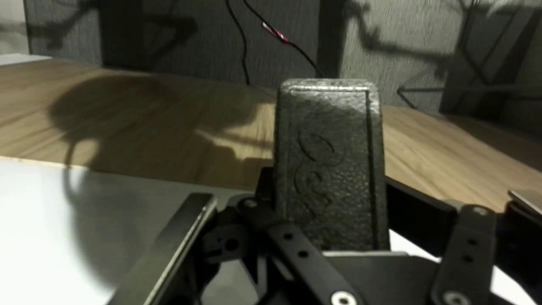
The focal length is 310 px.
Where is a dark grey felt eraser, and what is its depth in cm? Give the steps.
Pixel: (330, 182)
Edge pixels: (275, 168), (383, 162)
Apparent size = sqrt((383 - 275)^2 + (168 - 162)^2) = 108 px
Real size ≈ 5.1 cm
Distance = focal length * real size / apparent size = 310 * 5.1 / 108 = 14.6 cm
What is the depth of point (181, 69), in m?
1.276
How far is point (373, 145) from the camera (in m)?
0.148
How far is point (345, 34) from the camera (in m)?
1.220
